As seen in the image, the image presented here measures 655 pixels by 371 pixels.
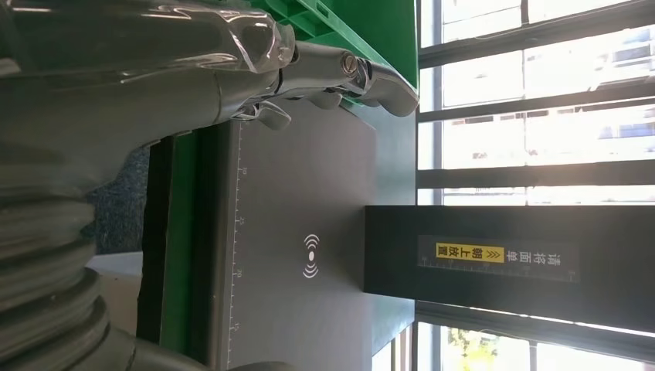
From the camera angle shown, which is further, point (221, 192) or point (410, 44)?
point (410, 44)

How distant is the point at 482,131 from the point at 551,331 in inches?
68.01

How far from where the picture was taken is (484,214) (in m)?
0.411

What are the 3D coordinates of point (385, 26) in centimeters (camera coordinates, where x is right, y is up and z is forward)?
(8.6, 24.7, 50.5)

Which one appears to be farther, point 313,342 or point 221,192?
point 313,342

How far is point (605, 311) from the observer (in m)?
0.339

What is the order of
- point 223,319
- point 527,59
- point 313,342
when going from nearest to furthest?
point 223,319 → point 313,342 → point 527,59

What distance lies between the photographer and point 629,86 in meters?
2.434

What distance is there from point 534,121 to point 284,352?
10.312ft

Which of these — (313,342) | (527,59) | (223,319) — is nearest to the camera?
(223,319)

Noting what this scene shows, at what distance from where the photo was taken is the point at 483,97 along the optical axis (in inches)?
118.21

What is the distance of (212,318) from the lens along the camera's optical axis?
25.7cm

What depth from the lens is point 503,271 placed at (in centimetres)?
39.2

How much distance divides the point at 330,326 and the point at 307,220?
145 mm

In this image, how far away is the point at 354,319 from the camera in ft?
1.554

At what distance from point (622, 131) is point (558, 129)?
40.1 cm

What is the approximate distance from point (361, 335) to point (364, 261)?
0.354 ft

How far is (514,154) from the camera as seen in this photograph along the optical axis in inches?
112.79

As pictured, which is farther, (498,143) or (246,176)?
(498,143)

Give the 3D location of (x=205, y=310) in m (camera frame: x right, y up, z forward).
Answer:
(-0.096, -0.095, 0.258)

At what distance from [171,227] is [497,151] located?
3.157 m

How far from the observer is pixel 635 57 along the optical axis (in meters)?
2.426

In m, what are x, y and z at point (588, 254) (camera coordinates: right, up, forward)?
(0.276, -0.070, 0.351)
